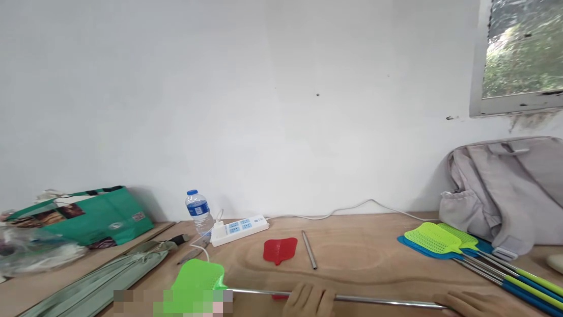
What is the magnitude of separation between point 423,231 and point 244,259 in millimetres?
538

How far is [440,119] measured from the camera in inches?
19.42

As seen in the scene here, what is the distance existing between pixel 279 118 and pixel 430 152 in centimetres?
55.1

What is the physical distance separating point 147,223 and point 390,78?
4.015ft

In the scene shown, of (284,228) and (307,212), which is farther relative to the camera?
(307,212)

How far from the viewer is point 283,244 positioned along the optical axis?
497 millimetres

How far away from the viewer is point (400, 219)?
0.535 metres

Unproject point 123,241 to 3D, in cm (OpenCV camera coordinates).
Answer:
(-64.4, 45.2, 71.5)

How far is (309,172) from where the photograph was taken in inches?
24.05

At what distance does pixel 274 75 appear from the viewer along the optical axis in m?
0.564

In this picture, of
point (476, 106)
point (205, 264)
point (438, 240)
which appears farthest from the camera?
point (476, 106)

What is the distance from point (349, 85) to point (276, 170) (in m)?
0.457

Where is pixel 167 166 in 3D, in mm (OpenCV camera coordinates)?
(-491, 48, 757)

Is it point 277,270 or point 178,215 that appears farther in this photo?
point 178,215

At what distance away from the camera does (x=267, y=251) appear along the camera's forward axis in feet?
1.563

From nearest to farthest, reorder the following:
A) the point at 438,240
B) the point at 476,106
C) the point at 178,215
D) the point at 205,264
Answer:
1. the point at 205,264
2. the point at 438,240
3. the point at 476,106
4. the point at 178,215

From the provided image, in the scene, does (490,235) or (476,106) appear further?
(476,106)

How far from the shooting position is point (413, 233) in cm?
43.0

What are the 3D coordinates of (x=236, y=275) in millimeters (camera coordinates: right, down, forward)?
(-116, 405, 418)

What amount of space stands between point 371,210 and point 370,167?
238 mm

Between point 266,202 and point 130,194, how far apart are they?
62.4 centimetres

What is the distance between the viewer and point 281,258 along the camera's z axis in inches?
17.09

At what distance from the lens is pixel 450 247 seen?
13.93 inches
